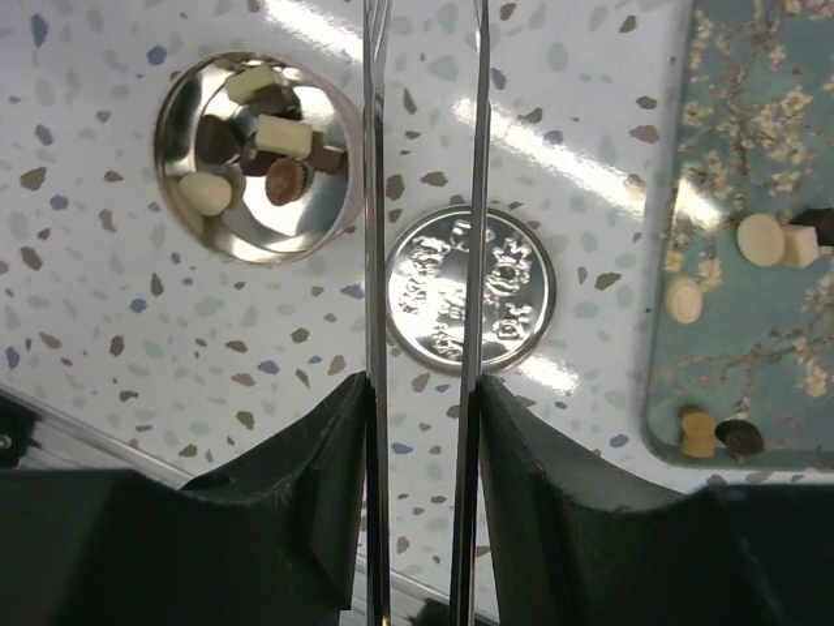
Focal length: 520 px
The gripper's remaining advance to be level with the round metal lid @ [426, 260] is 0.210 m.
